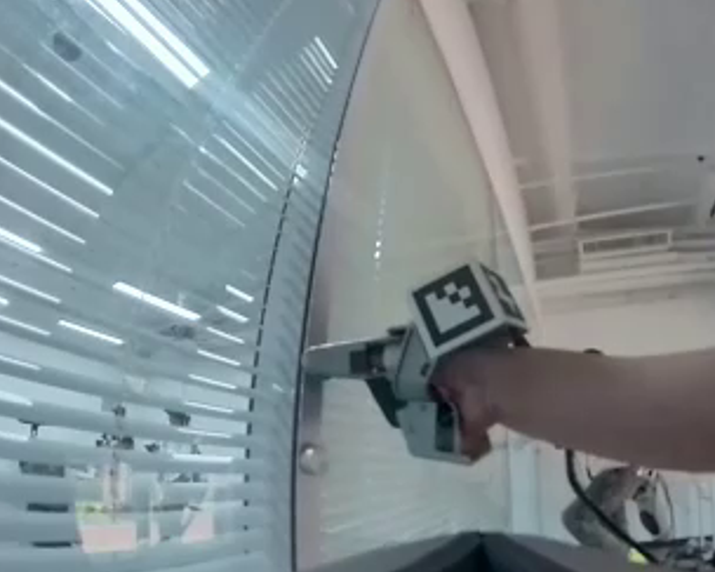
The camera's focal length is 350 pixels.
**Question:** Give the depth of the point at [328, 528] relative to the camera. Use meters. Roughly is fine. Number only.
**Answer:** 0.32

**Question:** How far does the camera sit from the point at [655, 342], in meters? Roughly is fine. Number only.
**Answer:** 2.58

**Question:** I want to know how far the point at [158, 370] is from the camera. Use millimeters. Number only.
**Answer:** 264

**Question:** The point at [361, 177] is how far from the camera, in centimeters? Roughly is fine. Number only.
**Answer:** 53

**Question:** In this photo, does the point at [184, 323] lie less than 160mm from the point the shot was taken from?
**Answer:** no

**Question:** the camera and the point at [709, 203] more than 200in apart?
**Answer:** no

